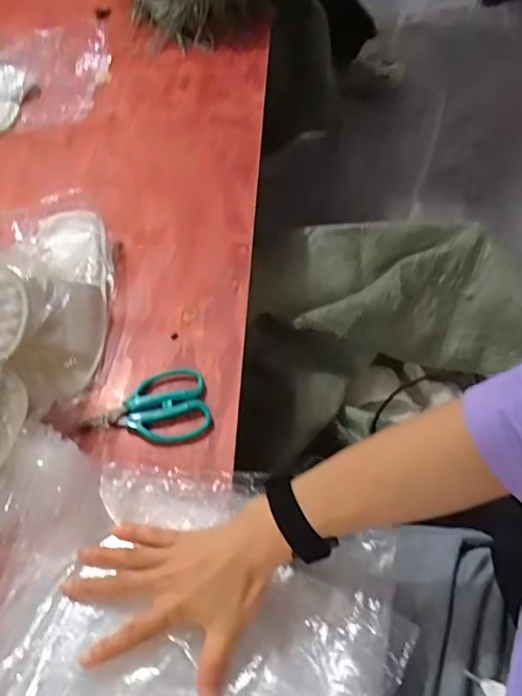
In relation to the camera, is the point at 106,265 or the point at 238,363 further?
the point at 106,265

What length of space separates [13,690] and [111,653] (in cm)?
7.6

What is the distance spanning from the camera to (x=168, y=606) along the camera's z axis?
0.414 m

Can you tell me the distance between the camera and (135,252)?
2.328 ft

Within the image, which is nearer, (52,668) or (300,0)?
(52,668)

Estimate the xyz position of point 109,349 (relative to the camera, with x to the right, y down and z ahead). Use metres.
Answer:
(-0.170, 0.002, 0.615)

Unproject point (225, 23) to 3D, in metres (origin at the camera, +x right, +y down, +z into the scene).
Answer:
(-0.067, -0.563, 1.045)

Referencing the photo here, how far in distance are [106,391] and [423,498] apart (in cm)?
35.6

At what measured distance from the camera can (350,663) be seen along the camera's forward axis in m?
0.379

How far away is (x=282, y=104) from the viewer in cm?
148.0

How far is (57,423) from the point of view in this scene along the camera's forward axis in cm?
52.8

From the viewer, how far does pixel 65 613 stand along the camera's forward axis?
0.424 meters

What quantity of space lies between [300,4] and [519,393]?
1053mm

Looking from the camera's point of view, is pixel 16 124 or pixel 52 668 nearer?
pixel 52 668

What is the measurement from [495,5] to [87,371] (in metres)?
2.208

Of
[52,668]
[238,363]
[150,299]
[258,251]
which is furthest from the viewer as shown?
[258,251]

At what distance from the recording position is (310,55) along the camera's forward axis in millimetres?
1311

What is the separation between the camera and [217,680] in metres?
0.394

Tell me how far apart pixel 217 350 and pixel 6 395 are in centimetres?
22.2

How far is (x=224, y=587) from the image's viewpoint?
402mm

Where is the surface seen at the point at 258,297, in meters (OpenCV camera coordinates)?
(-0.006, -0.072, 0.846)

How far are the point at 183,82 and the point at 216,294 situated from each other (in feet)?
1.567

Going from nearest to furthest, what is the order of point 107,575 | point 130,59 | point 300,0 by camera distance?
point 107,575 → point 130,59 → point 300,0
